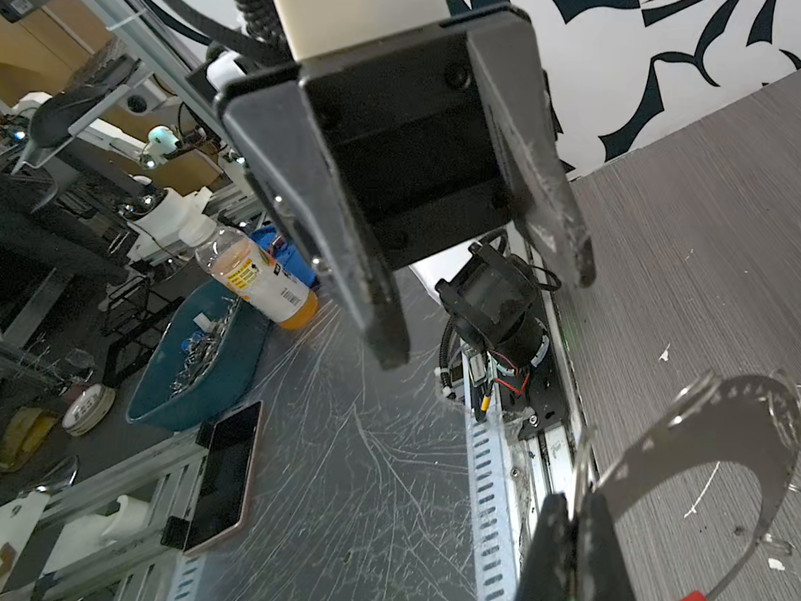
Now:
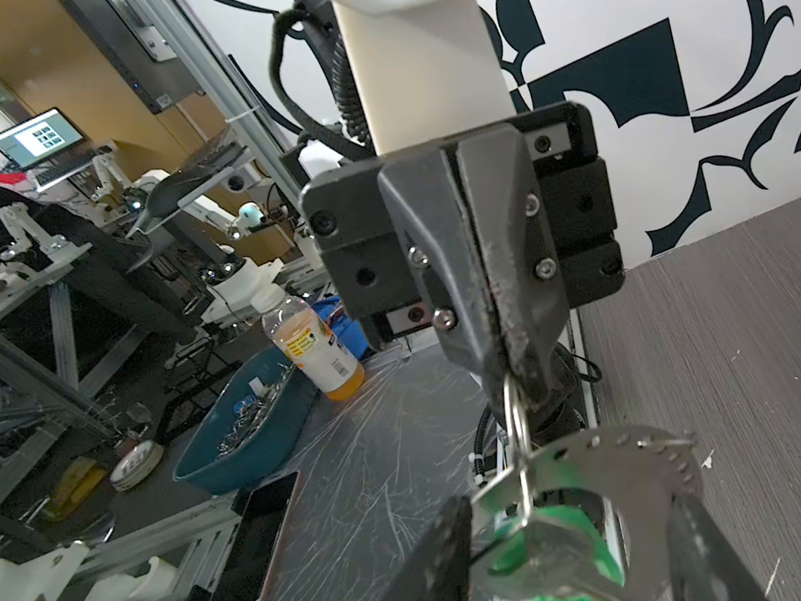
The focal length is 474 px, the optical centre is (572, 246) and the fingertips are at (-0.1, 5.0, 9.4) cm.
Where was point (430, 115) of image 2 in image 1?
[360, 15]
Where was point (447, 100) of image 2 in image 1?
out of view
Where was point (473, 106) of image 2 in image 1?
[406, 4]
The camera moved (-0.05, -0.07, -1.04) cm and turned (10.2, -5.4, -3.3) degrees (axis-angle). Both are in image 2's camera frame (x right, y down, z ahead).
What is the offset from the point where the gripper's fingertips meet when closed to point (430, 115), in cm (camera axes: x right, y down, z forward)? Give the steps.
Match in image 1: (360, 15)
Lens distortion: small, but non-square pixels can throw off triangulation
Depth by eye ≈ 15.9 cm
Right of the camera ≈ -4.8 cm
Down from the camera ≈ -4.1 cm
Offset = (right, down, depth) - fingertips = (-4.8, -4.1, 15.9) - (-0.1, 5.0, 9.4) = (-4.7, -9.1, 6.5) cm
Between the fingers? no
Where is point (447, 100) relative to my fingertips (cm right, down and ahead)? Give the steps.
Match in image 1: out of view, so can't triangulate
Depth by eye ≈ 15.9 cm
Right of the camera ≈ -4.2 cm
Down from the camera ≈ -4.6 cm
Offset = (right, down, depth) - fingertips = (-4.2, -4.6, 15.9) - (-0.1, 5.0, 9.4) = (-4.1, -9.6, 6.5) cm
Between the fingers? no
